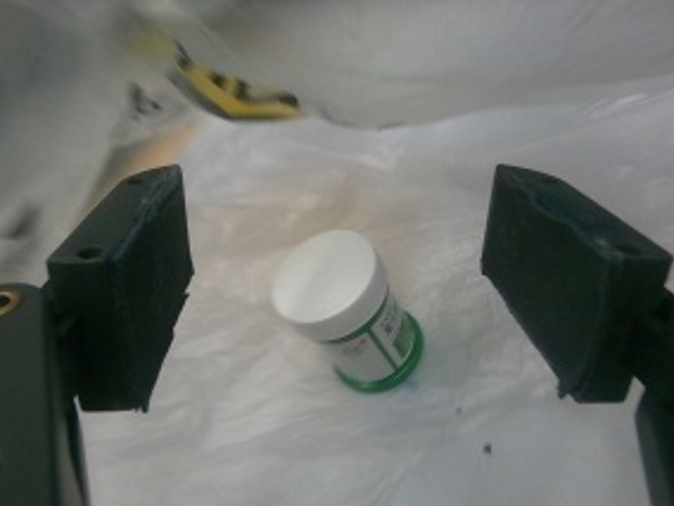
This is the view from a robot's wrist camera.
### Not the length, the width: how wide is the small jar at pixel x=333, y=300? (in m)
Looks like 0.032 m.

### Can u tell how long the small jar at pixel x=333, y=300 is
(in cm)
About 6.5 cm, I think.

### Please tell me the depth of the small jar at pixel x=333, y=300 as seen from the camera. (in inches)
The small jar at pixel x=333, y=300 sits about 6.7 in away.

